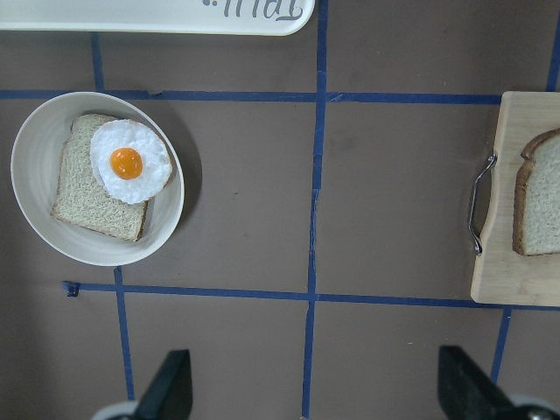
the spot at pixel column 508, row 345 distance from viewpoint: 49.8cm
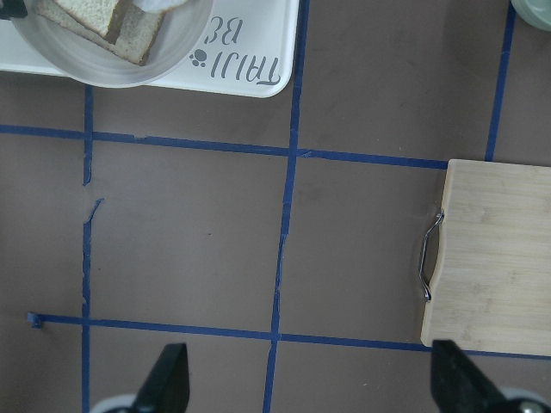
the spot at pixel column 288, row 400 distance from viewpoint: 53.0cm
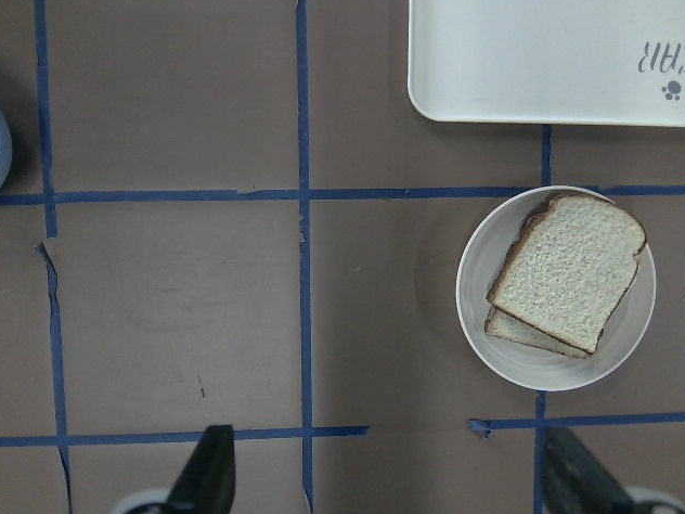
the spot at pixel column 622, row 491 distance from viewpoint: 11.2cm
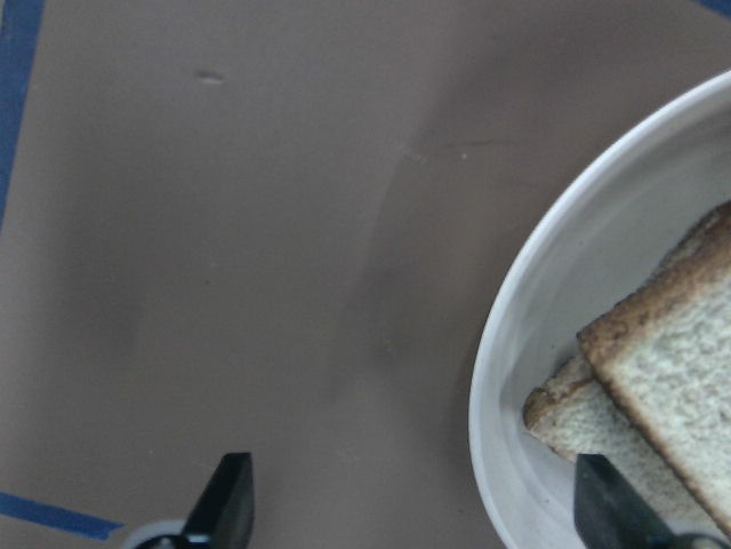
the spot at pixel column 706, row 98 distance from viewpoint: 12.9cm
